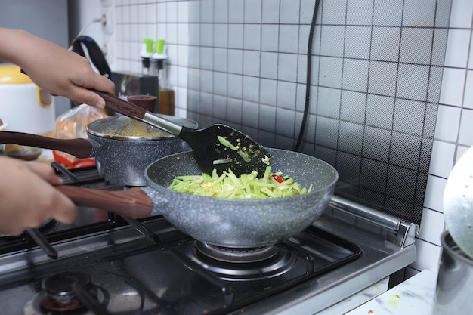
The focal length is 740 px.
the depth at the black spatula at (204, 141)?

46.5 inches.

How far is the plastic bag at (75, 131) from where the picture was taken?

59.1 inches.

